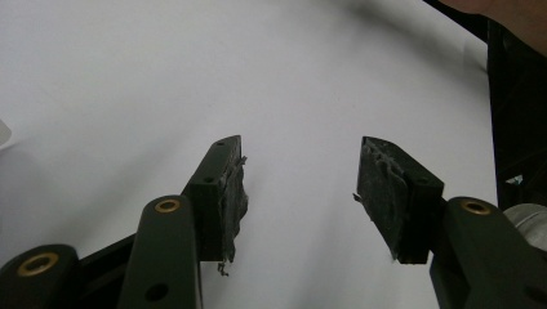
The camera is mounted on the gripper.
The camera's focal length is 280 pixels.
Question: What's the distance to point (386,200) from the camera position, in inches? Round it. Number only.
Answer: 3

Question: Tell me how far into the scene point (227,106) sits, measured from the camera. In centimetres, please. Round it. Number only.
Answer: 18

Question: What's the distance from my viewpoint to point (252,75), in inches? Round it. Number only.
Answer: 8

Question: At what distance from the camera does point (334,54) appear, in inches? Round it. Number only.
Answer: 10

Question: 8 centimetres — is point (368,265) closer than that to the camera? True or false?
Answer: False.

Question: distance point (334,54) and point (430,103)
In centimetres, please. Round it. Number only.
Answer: 10

